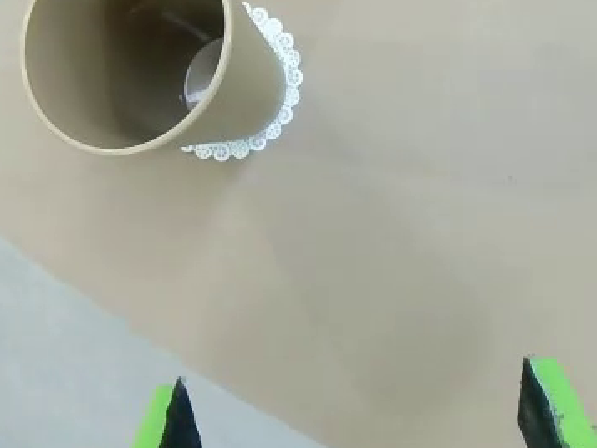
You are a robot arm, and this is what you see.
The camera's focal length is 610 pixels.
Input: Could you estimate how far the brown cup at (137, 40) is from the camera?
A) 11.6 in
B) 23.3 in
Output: A
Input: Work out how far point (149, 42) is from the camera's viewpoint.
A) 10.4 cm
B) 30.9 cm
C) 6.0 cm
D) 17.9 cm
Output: B
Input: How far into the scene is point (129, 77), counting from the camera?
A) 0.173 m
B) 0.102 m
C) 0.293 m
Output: C
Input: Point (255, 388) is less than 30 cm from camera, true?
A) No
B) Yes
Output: A
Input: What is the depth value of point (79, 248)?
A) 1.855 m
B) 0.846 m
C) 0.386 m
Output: C
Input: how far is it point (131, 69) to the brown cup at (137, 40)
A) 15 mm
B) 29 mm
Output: A
